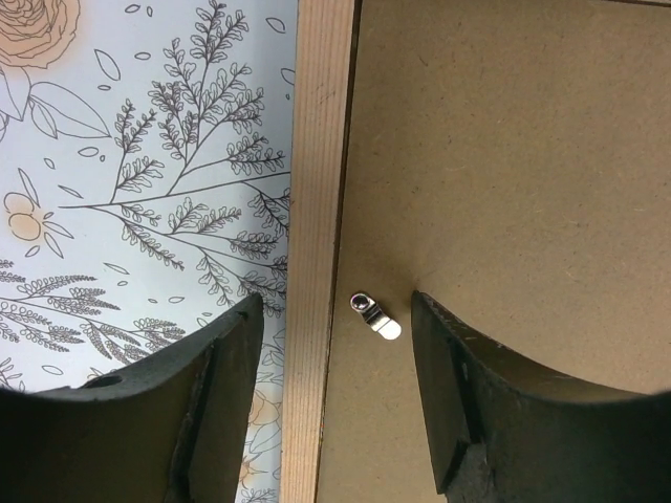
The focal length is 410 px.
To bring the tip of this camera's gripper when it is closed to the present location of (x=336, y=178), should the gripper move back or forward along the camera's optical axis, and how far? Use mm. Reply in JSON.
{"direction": "back", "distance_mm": 23}

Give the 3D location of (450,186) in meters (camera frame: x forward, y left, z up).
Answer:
(0.140, -0.037, 0.023)

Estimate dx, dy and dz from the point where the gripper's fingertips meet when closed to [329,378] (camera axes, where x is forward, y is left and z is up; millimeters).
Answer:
(20, 3, -32)

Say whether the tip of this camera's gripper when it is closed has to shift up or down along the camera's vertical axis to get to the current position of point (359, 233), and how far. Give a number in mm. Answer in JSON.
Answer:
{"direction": "up", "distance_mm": 27}

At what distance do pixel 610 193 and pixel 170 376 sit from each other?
14.7 cm

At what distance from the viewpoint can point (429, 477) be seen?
0.623 ft

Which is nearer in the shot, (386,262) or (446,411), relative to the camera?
(446,411)

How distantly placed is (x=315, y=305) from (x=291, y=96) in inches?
2.72

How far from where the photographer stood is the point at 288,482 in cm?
17.6

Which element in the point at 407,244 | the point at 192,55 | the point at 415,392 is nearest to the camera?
the point at 192,55

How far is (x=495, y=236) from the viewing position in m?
0.146

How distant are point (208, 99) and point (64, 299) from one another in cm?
9.5

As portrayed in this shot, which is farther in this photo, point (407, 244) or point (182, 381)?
point (407, 244)

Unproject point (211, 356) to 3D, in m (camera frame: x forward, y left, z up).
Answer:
(0.091, 0.029, -0.023)

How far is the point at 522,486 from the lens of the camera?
6.5 cm

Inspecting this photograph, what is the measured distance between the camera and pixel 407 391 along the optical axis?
0.564 feet

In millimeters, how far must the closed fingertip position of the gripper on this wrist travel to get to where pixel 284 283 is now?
22

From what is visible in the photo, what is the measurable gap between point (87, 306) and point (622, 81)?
0.664 ft

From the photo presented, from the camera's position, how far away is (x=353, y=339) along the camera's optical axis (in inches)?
6.37

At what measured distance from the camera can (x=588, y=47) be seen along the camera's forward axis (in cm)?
12.5

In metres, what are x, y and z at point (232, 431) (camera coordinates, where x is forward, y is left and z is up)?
(0.107, 0.029, -0.047)

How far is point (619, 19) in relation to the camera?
0.123 meters

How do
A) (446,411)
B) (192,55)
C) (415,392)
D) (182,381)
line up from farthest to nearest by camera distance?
(415,392), (192,55), (446,411), (182,381)

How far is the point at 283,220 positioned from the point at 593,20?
116mm

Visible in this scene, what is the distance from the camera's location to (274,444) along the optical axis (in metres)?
0.184
